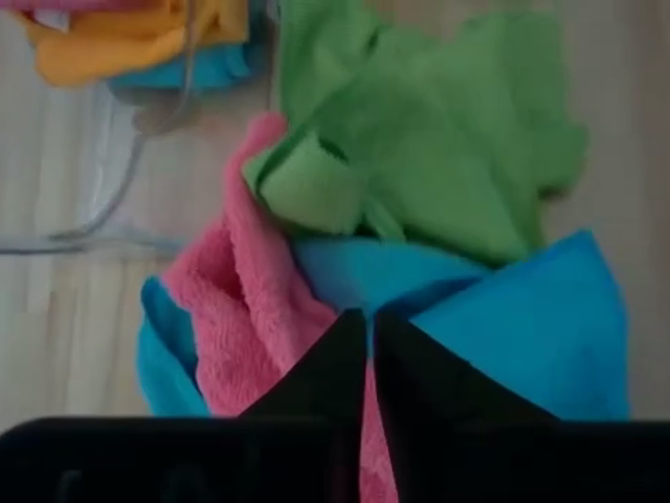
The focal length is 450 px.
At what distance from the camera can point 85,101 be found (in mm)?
327

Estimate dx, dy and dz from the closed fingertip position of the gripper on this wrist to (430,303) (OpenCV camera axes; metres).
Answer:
(0.029, 0.001, 0.076)

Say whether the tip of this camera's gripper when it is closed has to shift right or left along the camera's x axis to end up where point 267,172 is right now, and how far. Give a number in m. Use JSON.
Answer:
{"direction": "left", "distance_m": 0.038}

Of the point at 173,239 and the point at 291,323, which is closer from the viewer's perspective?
the point at 291,323

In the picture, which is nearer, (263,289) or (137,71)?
(263,289)

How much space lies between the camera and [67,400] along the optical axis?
29.0 cm

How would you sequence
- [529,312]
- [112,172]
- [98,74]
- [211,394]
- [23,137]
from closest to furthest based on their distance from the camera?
[529,312] < [211,394] < [98,74] < [112,172] < [23,137]

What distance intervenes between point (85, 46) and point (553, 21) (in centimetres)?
24.3

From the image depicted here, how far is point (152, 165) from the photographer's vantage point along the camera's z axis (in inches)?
11.60

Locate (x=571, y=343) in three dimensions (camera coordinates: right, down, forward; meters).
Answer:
(0.092, 0.035, 0.173)

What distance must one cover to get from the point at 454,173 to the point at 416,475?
13.5 centimetres

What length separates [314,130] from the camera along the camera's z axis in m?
0.177

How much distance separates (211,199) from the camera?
0.273 meters

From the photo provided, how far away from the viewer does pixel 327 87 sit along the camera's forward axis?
226 millimetres

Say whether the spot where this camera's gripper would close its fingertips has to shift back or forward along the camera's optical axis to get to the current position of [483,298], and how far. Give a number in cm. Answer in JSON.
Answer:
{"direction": "forward", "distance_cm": 6.9}

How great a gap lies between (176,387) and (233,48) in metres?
0.187

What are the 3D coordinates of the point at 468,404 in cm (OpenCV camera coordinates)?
(1.8, 2.1, 6.2)

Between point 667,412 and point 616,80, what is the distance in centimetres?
14.5

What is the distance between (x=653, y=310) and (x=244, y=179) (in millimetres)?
180

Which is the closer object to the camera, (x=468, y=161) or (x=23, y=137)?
(x=468, y=161)

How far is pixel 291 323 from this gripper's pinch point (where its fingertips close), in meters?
0.078

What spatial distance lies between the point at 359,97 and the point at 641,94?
12.8 cm

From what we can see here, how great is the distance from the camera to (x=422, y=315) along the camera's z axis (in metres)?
0.184

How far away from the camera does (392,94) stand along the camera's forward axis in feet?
0.611

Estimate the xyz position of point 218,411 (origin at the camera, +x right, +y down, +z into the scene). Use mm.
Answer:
(-52, 72, 202)

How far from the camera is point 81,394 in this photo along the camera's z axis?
286 millimetres

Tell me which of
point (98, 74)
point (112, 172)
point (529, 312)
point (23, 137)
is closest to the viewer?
point (529, 312)
